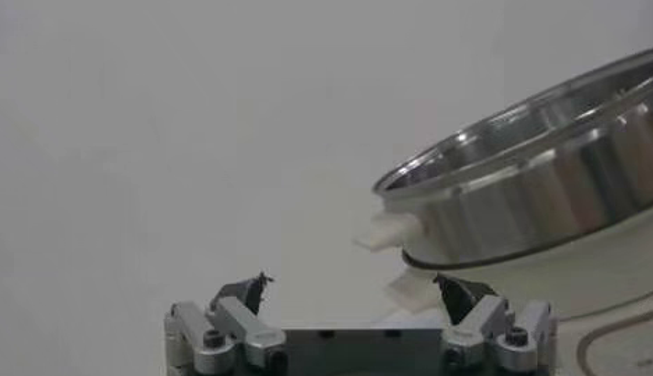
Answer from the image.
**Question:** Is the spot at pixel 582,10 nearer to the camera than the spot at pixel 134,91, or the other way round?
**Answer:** The spot at pixel 134,91.

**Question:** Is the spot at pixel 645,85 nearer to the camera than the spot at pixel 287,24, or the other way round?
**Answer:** The spot at pixel 645,85.

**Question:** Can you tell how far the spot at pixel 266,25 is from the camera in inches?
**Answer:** 26.5 in.

